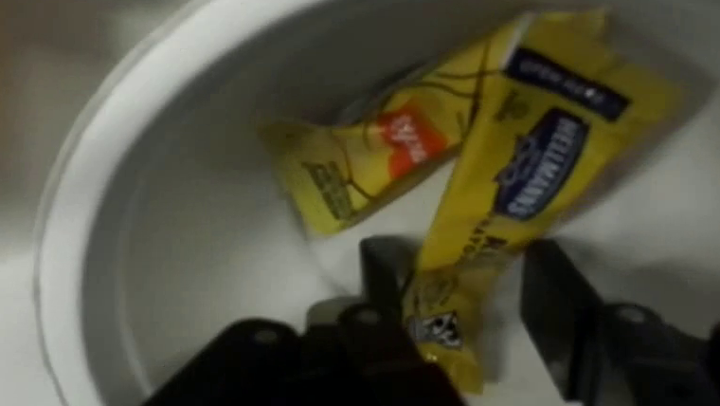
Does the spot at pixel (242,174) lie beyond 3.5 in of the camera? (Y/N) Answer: Y
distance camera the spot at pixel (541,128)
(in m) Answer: 0.133
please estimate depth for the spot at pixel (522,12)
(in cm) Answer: 12.0
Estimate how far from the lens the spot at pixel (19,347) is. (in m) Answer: 0.200
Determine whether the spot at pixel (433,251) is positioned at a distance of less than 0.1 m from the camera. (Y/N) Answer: N
